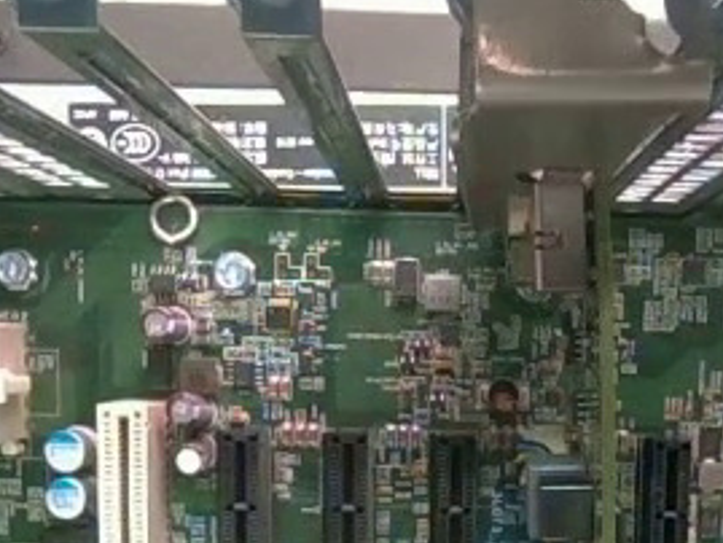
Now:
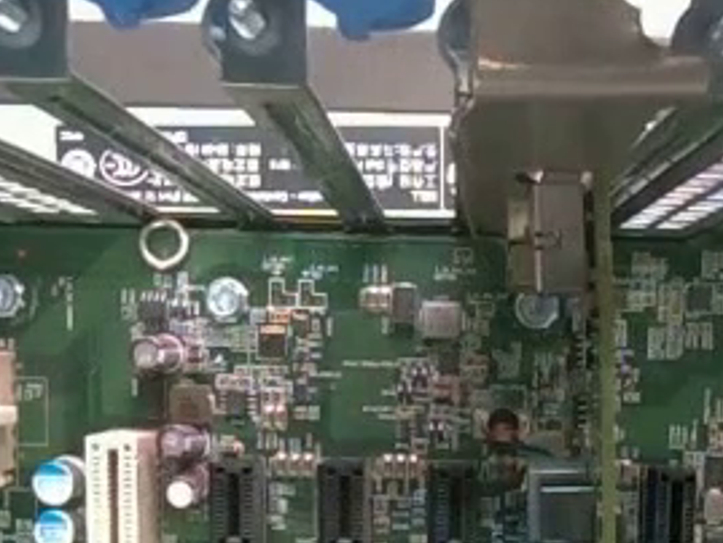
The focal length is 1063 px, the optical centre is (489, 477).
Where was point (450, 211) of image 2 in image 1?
[451, 188]
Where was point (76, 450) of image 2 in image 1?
[87, 419]
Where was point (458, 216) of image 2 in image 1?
[459, 197]
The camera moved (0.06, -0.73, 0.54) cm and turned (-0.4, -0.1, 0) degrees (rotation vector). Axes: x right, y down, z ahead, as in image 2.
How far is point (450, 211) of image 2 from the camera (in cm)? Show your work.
In image 1: (451, 188)
Lens distortion: small
Corrected for the turn = (451, 188) rotated by (0.4, 0.1, 0) degrees = (453, 180)
Shift in y = 180 - 211 = -31 px
Pixels from centre = 180 - 477 = -297 px
Depth = (focal length × move down - pixels from centre × move ahead) / shift = (1063 × (-0.73) - (-297) × 0.54) / (-31) = (-775.99 - (-160.38)) / (-31) = -615.61 / (-31) = 19.9 cm
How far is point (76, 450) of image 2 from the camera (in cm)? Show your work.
In image 1: (87, 419)
Lens distortion: small
Corrected for the turn = (87, 419) rotated by (0.4, 0.1, 0) degrees = (89, 412)
Shift in y = 412 - 450 = -38 px
Pixels from centre = 412 - 477 = -65 px
Depth = (focal length × move down - pixels from centre × move ahead) / shift = (1063 × (-0.73) - (-65) × 0.54) / (-38) = (-775.99 - (-35.1)) / (-38) = -740.89 / (-38) = 19.5 cm
